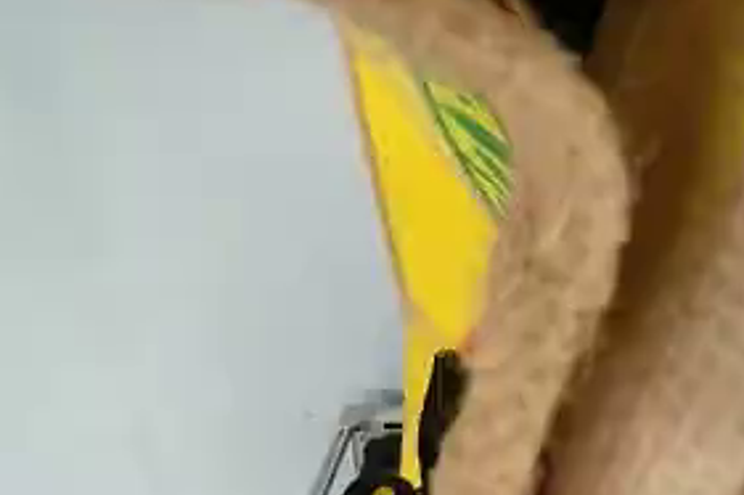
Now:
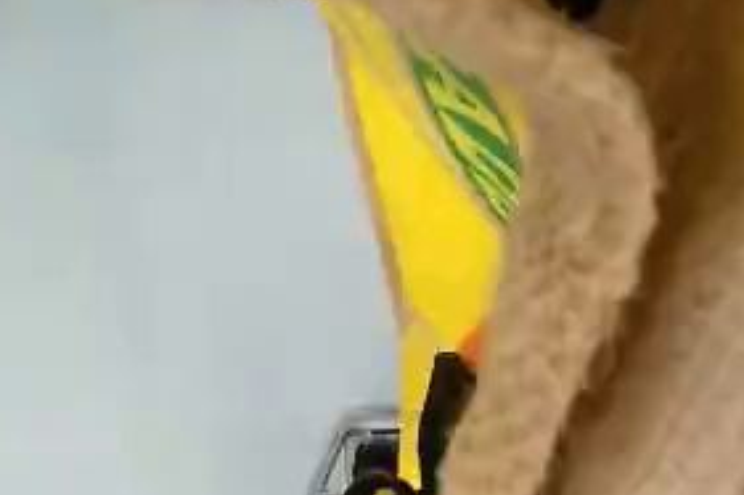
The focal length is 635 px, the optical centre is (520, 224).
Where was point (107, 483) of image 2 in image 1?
[89, 467]
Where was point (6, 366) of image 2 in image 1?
out of view
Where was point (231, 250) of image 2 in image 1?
[205, 208]
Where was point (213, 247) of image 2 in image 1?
[182, 205]
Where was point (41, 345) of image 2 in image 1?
out of view
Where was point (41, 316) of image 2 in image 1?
out of view
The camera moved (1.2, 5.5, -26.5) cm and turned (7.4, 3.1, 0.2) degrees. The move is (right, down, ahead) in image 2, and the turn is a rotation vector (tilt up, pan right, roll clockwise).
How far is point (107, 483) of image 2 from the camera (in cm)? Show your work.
Match in image 1: (89, 467)
Lens distortion: small
With the camera's turn undone = (89, 467) rotated by (-7.4, -3.1, -0.2) degrees = (8, 581)
Parallax in x = 8 - 107 = -99 px
Pixels from centre = 8 - 520 = -512 px
Depth = (focal length × move right - pixels from centre × move ahead) / parallax = (635 × 1.2 - (-512) × (-26.5)) / (-99) = (762 - 13568) / (-99) = -12806 / (-99) = 129.4 cm
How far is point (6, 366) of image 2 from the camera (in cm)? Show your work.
Match in image 1: out of view, so can't triangulate
Depth by eye ≈ 124.2 cm
